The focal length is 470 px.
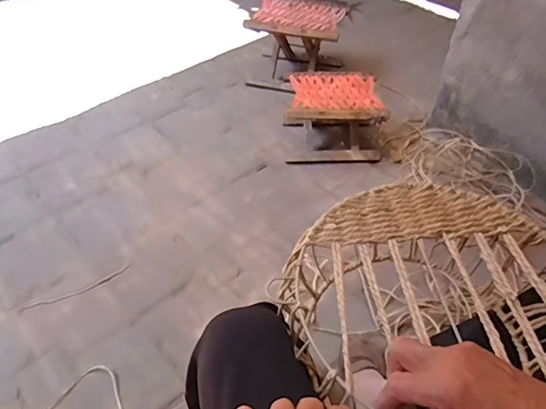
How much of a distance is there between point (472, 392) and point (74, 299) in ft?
3.124

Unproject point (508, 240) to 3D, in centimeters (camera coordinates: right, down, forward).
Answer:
(24.9, 3.8, 49.2)

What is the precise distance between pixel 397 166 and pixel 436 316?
1.826 feet

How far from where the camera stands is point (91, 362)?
0.942 m

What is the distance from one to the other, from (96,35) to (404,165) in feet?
4.921

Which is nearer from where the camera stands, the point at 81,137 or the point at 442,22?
the point at 81,137

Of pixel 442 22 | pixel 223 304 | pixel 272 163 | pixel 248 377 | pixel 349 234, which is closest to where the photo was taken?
pixel 248 377

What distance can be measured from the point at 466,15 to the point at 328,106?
1.489 feet

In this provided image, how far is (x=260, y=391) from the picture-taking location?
387 millimetres

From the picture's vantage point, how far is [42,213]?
1262mm

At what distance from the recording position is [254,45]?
6.651ft

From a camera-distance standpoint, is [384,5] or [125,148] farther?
[384,5]

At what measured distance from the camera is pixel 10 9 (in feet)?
7.011

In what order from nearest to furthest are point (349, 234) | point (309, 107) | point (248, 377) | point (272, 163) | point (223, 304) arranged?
point (248, 377) < point (349, 234) < point (223, 304) < point (309, 107) < point (272, 163)

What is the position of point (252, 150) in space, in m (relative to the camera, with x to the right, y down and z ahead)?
(-0.066, -0.173, 1.490)

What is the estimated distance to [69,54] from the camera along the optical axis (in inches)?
77.46

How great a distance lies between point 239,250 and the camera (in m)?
1.164

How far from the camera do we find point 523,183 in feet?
4.569

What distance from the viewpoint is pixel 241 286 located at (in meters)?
1.082

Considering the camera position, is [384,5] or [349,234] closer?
[349,234]

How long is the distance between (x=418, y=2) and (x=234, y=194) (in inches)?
75.44

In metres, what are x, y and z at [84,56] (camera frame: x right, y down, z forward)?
(-0.793, -0.621, 1.975)

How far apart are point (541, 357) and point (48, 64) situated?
6.528 ft
